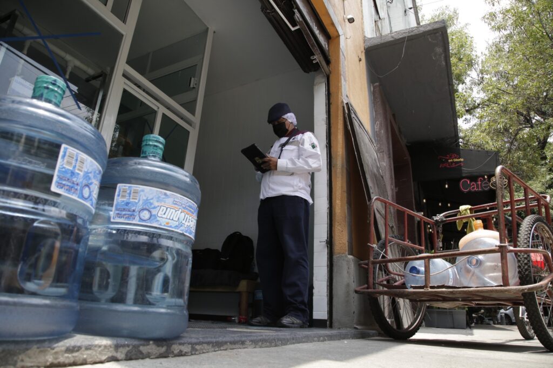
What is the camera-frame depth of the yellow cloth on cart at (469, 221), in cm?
321.9
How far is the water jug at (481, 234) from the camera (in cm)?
270.1
